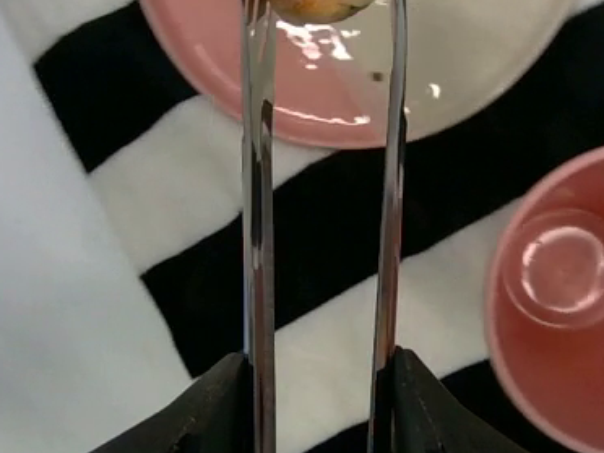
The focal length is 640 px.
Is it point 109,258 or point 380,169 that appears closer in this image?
point 380,169

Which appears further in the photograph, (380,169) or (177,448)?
(380,169)

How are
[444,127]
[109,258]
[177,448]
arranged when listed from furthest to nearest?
[109,258]
[444,127]
[177,448]

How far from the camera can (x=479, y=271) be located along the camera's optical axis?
0.287m

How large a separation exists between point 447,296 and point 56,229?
0.669 feet

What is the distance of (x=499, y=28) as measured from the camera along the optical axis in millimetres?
277

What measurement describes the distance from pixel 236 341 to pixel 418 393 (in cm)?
21.5

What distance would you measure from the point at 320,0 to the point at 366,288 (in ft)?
0.500

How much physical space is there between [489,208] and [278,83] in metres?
0.112

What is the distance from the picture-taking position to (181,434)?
0.305 ft

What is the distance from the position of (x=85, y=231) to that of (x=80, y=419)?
0.335 ft

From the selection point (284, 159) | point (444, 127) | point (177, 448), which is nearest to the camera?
point (177, 448)

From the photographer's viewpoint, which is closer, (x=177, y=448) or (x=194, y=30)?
(x=177, y=448)

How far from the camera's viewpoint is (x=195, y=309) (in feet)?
1.043

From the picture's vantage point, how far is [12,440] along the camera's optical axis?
0.357m

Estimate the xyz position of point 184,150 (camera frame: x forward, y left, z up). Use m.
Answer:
(0.315, 0.056, 0.036)

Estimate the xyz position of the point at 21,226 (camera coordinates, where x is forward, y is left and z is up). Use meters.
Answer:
(0.348, 0.147, -0.001)

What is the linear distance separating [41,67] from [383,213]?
18.4 centimetres

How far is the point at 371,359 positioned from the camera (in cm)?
29.7

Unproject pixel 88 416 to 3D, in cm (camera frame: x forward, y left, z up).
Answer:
(34.5, 11.5, -10.2)

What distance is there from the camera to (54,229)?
34.4cm

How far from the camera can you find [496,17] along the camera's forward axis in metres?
0.278

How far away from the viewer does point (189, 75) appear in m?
0.308
